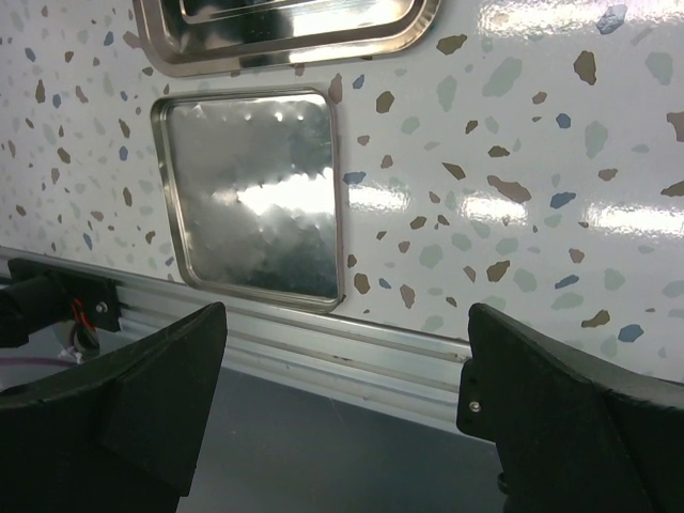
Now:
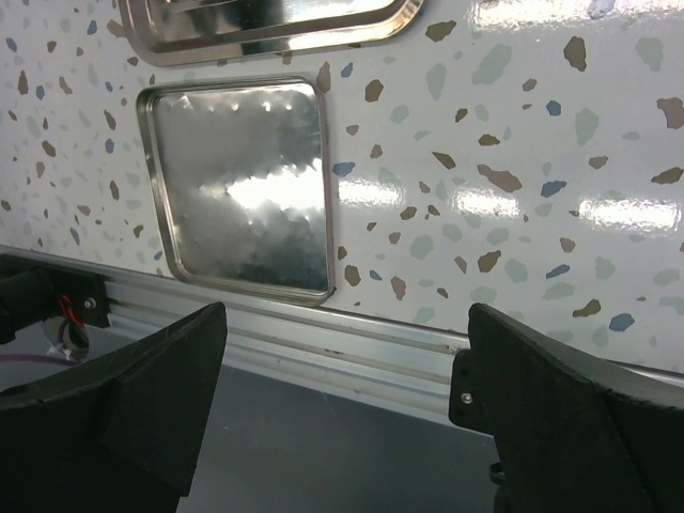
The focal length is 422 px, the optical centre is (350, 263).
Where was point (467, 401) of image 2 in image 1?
[475, 409]
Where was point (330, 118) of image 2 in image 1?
[342, 128]
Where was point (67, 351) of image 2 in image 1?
[78, 354]
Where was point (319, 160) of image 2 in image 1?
[329, 170]
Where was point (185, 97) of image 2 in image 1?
[198, 107]
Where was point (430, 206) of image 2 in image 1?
[439, 216]
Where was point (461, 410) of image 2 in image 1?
[469, 419]
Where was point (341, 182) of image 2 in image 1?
[351, 191]
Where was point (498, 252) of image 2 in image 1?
[507, 262]
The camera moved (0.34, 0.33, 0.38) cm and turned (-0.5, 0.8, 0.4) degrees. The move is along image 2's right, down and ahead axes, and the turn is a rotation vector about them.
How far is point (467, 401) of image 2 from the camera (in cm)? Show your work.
Match in image 1: (475, 409)
Lens distortion: small
Corrected for the turn = (475, 409) rotated by (0.5, -0.8, -0.4) degrees = (469, 403)
Disparity in x = 469 - 467 = 2 px, too small to triangulate
Depth ≈ 34.0 cm
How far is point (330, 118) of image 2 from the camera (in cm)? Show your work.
Match in image 1: (342, 128)
Lens distortion: small
Corrected for the turn = (342, 128) rotated by (0.5, -0.8, -0.4) degrees = (335, 124)
Disparity in y = 124 - 118 = 6 px, too small to triangulate
Depth ≈ 31.5 cm
